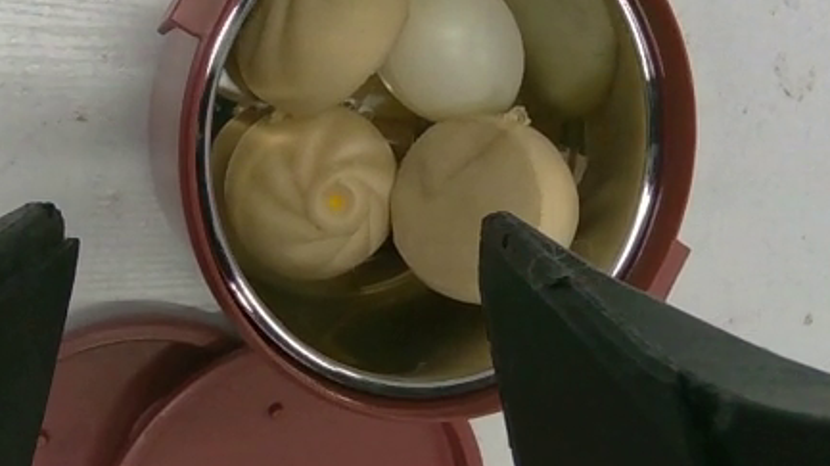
(1) Reading the scene left to right like a line of text, which comes first, the smooth pale ball @ (x=453, y=69) or the cream ball @ (x=322, y=27)?
Solution: The cream ball
(2) Someone named the side of the smooth pale ball @ (x=453, y=69) that the cream ball @ (x=322, y=27) is on and got it wrong. Which side did they name, left or right?
Solution: Right
